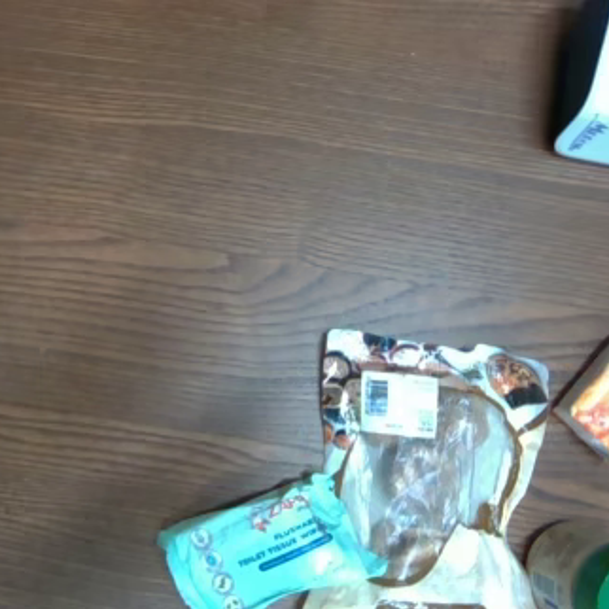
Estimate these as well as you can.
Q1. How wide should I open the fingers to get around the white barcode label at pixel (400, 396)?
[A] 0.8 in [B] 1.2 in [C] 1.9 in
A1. [C]

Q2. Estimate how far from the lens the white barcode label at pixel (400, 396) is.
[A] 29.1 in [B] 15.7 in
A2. [B]

